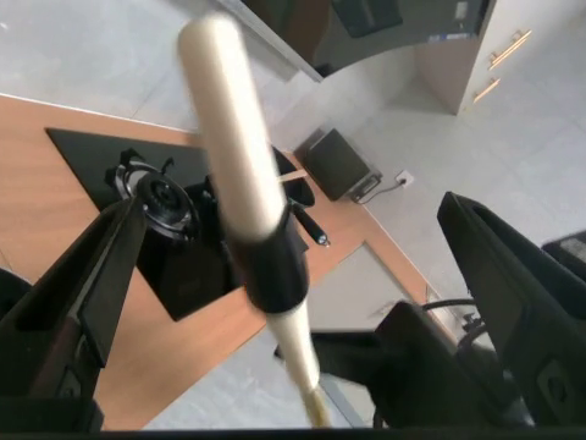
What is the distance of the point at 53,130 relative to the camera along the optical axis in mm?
683

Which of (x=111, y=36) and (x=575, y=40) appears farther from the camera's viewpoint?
(x=575, y=40)

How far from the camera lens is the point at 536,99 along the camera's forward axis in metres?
1.799

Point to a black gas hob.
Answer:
[169,214]

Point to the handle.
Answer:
(236, 159)

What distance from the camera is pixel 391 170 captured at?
1941 millimetres

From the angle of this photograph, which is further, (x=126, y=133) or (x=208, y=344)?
(x=126, y=133)

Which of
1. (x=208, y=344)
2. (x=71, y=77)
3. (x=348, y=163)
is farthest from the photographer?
(x=348, y=163)

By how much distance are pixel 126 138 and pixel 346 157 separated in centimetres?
100.2

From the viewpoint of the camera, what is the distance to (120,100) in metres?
0.824

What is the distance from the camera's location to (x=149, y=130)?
897 mm

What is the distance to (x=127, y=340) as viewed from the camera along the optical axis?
0.503 m

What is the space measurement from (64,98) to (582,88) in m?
1.975

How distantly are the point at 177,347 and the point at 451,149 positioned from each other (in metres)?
1.685

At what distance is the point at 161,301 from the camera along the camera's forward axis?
1.925 feet

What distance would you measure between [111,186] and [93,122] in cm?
22.0

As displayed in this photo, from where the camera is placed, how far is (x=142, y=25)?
2.323 ft

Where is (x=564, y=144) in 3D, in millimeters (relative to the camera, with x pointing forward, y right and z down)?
(1789, 1173, -325)

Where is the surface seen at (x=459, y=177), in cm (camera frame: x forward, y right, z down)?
(190.5, 77.3, -19.6)
